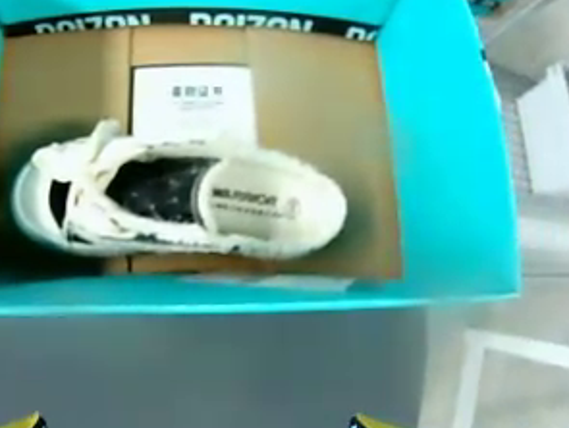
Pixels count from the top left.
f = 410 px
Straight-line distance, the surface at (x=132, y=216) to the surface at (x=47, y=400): 19.9 cm.
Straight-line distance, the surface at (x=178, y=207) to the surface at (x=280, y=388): 18.2 cm.
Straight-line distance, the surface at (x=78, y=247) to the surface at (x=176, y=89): 17.4 cm.
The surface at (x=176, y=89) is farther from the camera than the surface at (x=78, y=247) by 8.7 cm.
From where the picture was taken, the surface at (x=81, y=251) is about 28.2 cm away.
